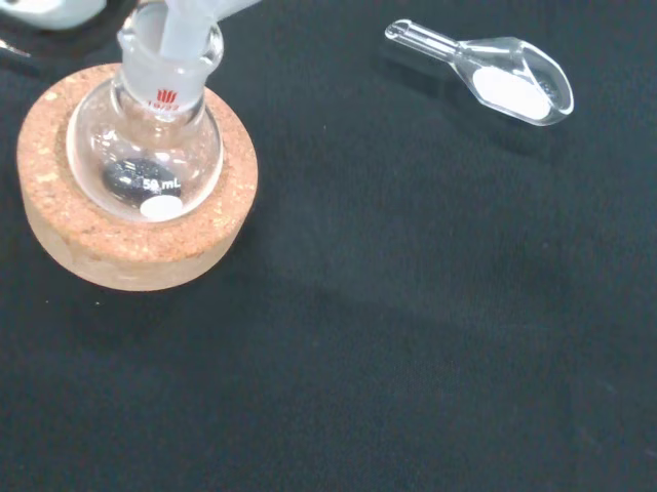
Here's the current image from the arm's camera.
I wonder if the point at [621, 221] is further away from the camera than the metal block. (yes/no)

metal block not found

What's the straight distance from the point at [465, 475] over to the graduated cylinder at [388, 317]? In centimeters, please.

can't see any graduated cylinder

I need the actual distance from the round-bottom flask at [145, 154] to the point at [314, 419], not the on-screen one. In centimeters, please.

11.1 cm

